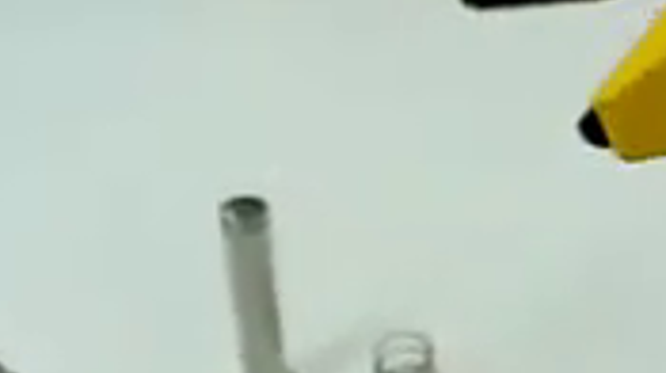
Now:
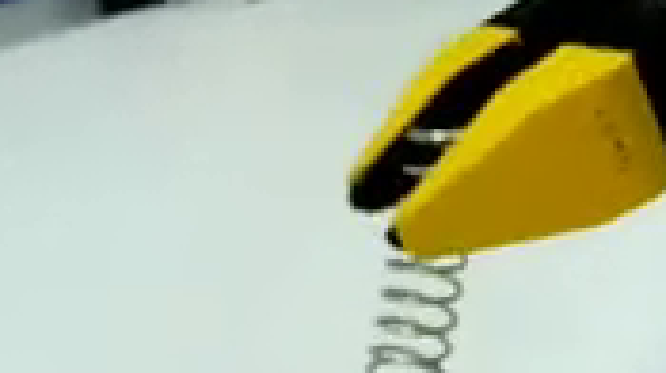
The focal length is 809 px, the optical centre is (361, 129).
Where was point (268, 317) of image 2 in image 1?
[319, 146]
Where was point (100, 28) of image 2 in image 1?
out of view
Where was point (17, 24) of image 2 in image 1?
out of view
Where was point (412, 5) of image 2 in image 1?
out of view
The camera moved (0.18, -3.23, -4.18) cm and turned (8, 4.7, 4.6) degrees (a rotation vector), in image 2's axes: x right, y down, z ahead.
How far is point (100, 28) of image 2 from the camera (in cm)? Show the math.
In image 1: out of view, so can't triangulate
Depth ≈ 121.8 cm
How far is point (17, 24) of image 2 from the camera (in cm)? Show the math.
In image 1: out of view, so can't triangulate
Depth ≈ 239.5 cm
